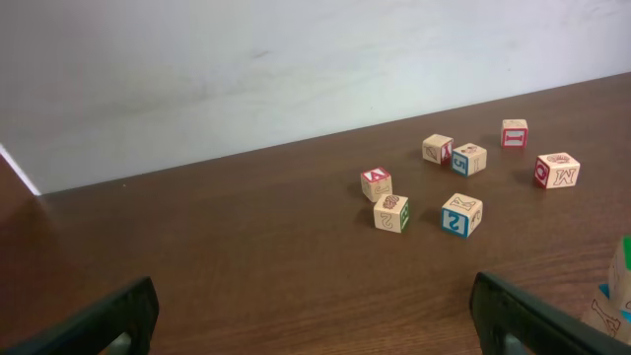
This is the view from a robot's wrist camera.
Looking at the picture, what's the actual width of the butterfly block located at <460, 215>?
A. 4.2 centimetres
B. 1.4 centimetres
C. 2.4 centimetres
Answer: A.
